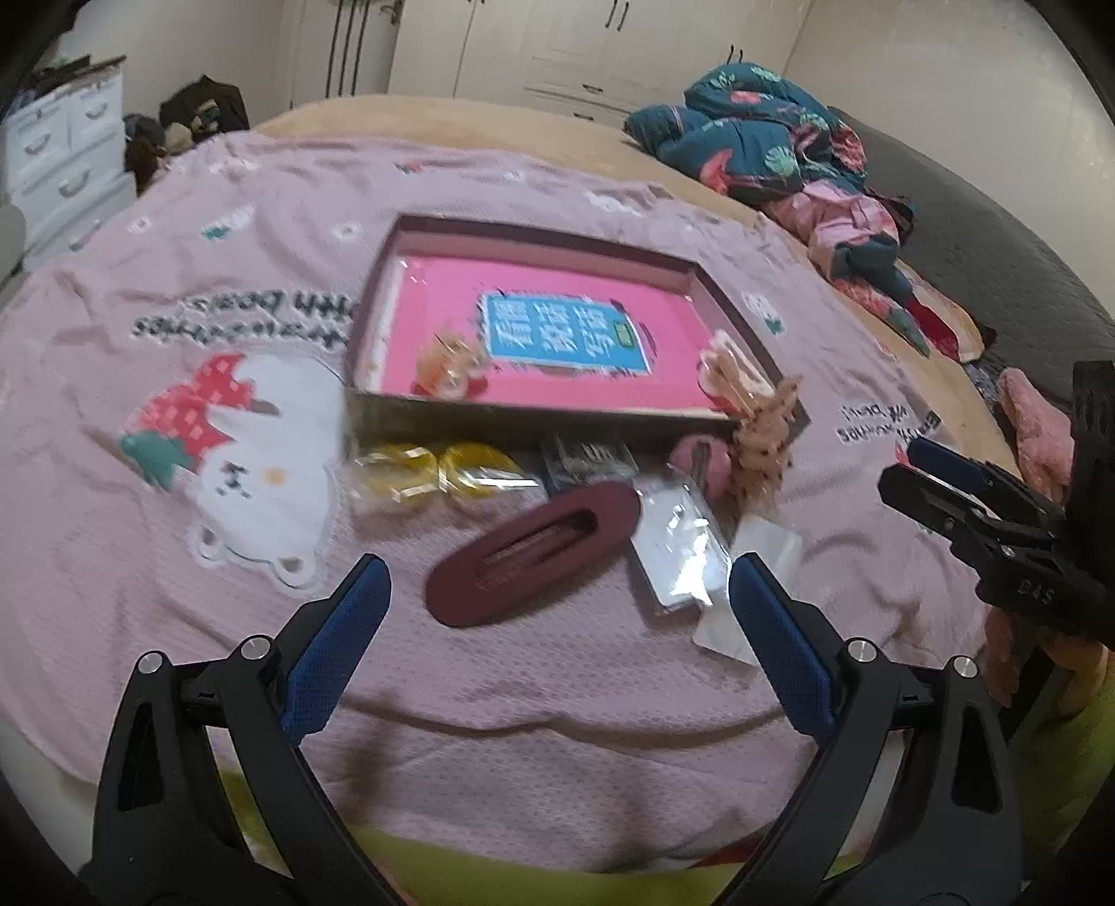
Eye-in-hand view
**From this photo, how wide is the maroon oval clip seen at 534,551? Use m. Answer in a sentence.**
In reality, the maroon oval clip seen at 534,551 is 0.032 meters wide.

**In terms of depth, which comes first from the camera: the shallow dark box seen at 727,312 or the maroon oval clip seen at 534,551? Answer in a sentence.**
Depth-wise, of the shallow dark box seen at 727,312 and the maroon oval clip seen at 534,551, the nearer is the maroon oval clip.

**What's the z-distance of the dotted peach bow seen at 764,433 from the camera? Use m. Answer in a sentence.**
From where the picture was taken, the dotted peach bow seen at 764,433 is about 0.207 meters away.

